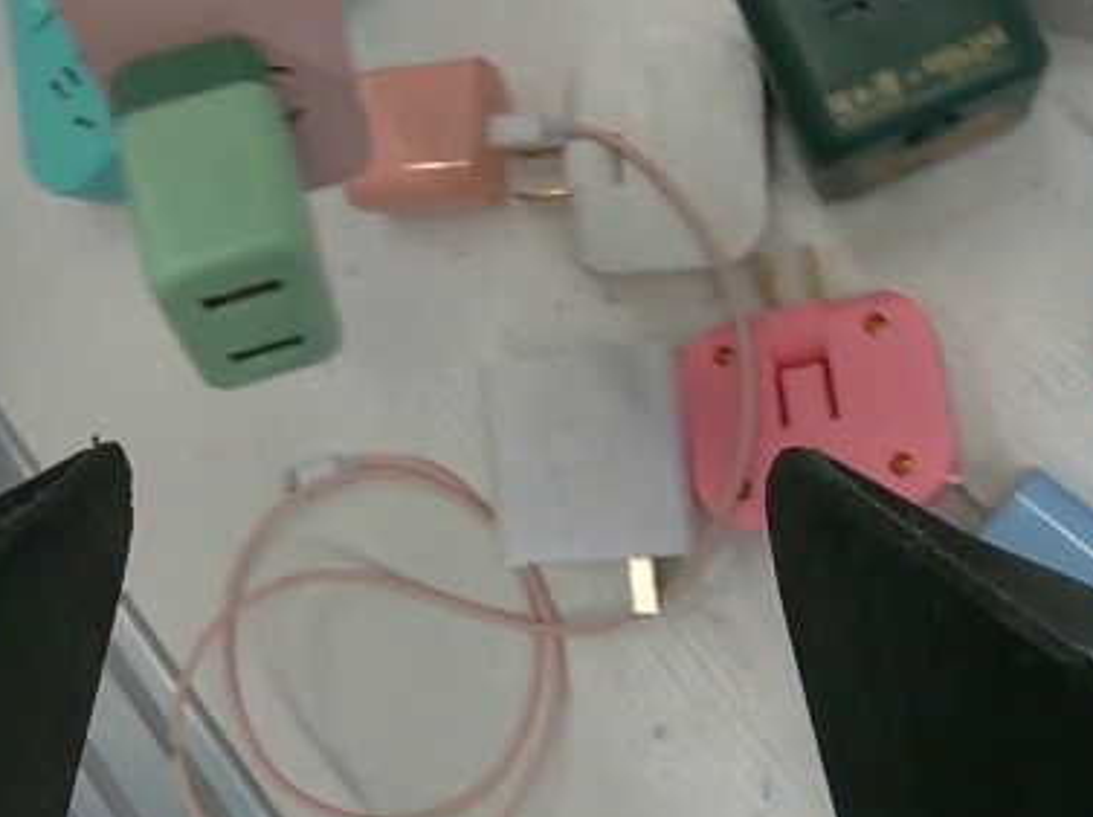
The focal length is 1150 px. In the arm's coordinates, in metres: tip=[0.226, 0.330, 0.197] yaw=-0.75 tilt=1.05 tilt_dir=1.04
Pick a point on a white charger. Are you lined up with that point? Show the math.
White charger: pixel (587, 453)
Spot straight below the gripper: (668, 485)
Offset right in the picture: about -0.020 m
Offset up in the picture: about 0.008 m
Picture right, in the arm's axes = (cos(yaw), sin(yaw)) = (cos(-0.75), sin(-0.75)) = (0.732, -0.682)
Picture up, in the arm's axes = (-sin(yaw), cos(yaw)) = (0.682, 0.732)
Move = offset right * picture right + offset up * picture up = -0.020 * (0.732, -0.682) + 0.008 * (0.682, 0.732) = (-0.009, 0.019) m
New position = tip + move = (0.226, 0.330) + (-0.009, 0.019) = (0.217, 0.349) m
Length of the move = sqrt((-0.009)^2 + 0.019^2) = 0.021 m
Lined up (within 0.02 m)? 0.021 >= 0.02, so no
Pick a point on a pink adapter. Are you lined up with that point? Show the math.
Pink adapter: pixel (816, 404)
Spot straight below the gripper: (668, 485)
Offset right in the picture: about 0.037 m
Offset up in the picture: about 0.021 m
Picture right, in the arm's axes = (cos(yaw), sin(yaw)) = (cos(-0.75), sin(-0.75)) = (0.732, -0.682)
Picture up, in the arm's axes = (-sin(yaw), cos(yaw)) = (0.682, 0.732)
Move = offset right * picture right + offset up * picture up = 0.037 * (0.732, -0.682) + 0.021 * (0.682, 0.732) = (0.041, -0.010) m
New position = tip + move = (0.226, 0.330) + (0.041, -0.010) = (0.267, 0.320) m
Length of the move = sqrt(0.041^2 + (-0.010)^2) = 0.042 m
Lined up (within 0.02 m)? 0.042 >= 0.02, so no
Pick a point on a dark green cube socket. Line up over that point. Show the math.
Dark green cube socket: pixel (894, 18)
Spot straight below the gripper: (668, 485)
Offset right in the picture: about 0.060 m
Offset up in the picture: about 0.105 m
Picture right, in the arm's axes = (cos(yaw), sin(yaw)) = (cos(-0.75), sin(-0.75)) = (0.732, -0.682)
Picture up, in the arm's axes = (-sin(yaw), cos(yaw)) = (0.682, 0.732)
Move = offset right * picture right + offset up * picture up = 0.060 * (0.732, -0.682) + 0.105 * (0.682, 0.732) = (0.116, 0.036) m
New position = tip + move = (0.226, 0.330) + (0.116, 0.036) = (0.342, 0.366) m
Length of the move = sqrt(0.116^2 + 0.036^2) = 0.121 m
Already lined up (within 0.02 m)? 0.121 >= 0.02, so no
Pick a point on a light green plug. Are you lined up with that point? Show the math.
Light green plug: pixel (224, 207)
Spot straight below the gripper: (668, 485)
Offset right in the picture: about -0.033 m
Offset up in the picture: about 0.039 m
Picture right, in the arm's axes = (cos(yaw), sin(yaw)) = (cos(-0.75), sin(-0.75)) = (0.732, -0.682)
Picture up, in the arm's axes = (-sin(yaw), cos(yaw)) = (0.682, 0.732)
Move = offset right * picture right + offset up * picture up = -0.033 * (0.732, -0.682) + 0.039 * (0.682, 0.732) = (0.002, 0.051) m
New position = tip + move = (0.226, 0.330) + (0.002, 0.051) = (0.228, 0.381) m
Length of the move = sqrt(0.002^2 + 0.051^2) = 0.051 m
Lined up (within 0.02 m)? 0.051 >= 0.02, so no
